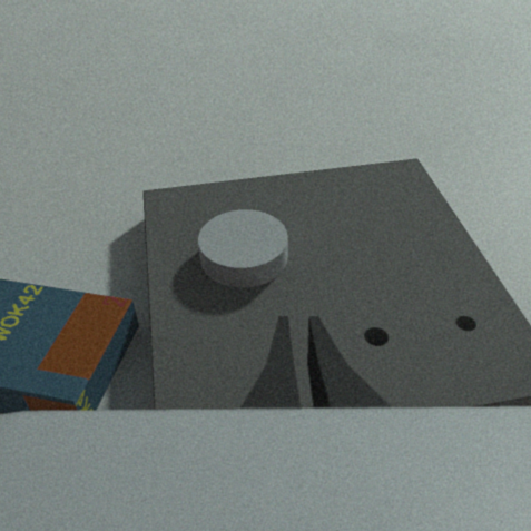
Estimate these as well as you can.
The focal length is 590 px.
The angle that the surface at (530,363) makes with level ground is 0 deg.
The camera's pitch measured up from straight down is 47 deg.
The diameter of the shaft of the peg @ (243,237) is 31 millimeters.
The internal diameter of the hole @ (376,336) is 8 millimeters.
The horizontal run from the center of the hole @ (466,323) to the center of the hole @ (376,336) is 29 millimeters.
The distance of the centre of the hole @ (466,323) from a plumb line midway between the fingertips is 59 millimeters.
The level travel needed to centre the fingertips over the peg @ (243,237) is 58 millimeters.
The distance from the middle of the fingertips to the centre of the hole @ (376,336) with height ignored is 31 millimeters.
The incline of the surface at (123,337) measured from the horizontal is 90 deg.
